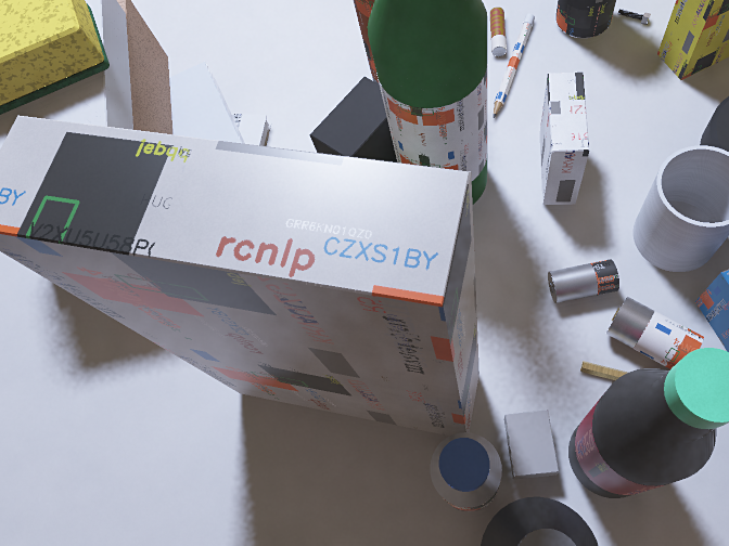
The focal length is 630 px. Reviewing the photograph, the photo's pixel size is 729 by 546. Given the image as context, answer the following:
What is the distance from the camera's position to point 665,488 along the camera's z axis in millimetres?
437

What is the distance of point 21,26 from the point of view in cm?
43.3

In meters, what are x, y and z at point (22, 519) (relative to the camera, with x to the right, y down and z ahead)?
(-0.265, 0.191, 0.513)

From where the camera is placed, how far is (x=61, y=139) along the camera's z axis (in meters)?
0.259

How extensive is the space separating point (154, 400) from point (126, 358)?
4.8 cm

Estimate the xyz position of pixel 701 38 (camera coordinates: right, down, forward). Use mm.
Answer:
(283, -198, 514)

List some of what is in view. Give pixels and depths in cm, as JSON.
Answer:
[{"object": "bottle", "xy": [659, 424], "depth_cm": 27.9}, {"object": "battery", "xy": [653, 334], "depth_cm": 44.8}, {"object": "box", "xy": [255, 261], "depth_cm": 22.2}, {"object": "pencil", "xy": [513, 63], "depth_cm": 59.0}]

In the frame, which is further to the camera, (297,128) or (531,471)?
(297,128)

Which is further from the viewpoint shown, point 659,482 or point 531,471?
point 531,471

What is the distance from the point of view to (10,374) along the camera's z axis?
22.24 inches

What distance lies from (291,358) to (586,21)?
438mm

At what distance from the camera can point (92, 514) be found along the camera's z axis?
50.5 centimetres

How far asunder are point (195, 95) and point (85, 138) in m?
0.356

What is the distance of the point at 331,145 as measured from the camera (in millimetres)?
508

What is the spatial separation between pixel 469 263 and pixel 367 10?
1.060ft

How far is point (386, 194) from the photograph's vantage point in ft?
0.733

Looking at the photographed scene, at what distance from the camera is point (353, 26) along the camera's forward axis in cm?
65.3
